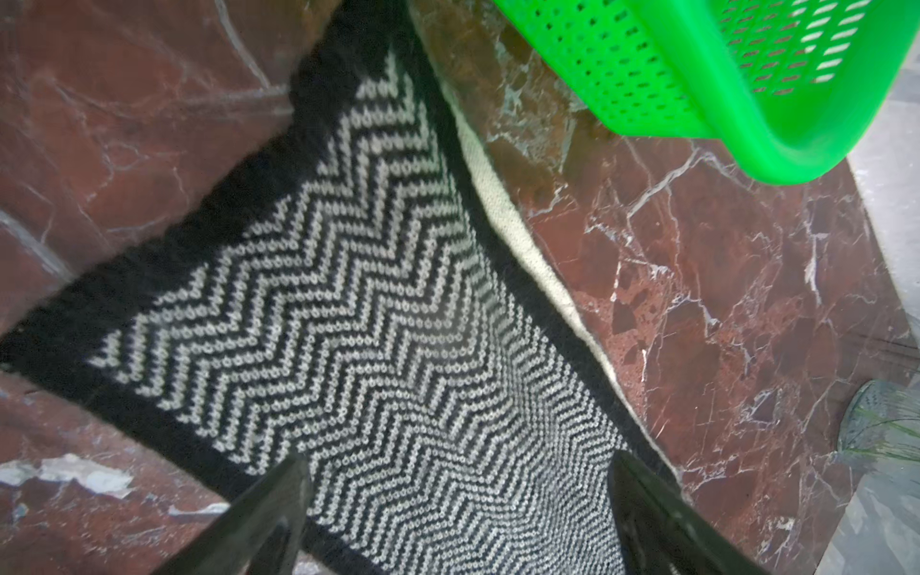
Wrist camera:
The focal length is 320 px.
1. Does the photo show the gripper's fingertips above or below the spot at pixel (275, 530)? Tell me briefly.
In the photo, the gripper's fingertips are above the spot at pixel (275, 530).
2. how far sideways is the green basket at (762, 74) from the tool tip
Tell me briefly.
It's 6.5 inches right.
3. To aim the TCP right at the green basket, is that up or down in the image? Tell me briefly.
Up.
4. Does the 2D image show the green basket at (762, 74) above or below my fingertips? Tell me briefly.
In the 2D image, the green basket at (762, 74) is above the fingertips.
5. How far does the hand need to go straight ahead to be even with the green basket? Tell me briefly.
Approx. 5.6 inches.
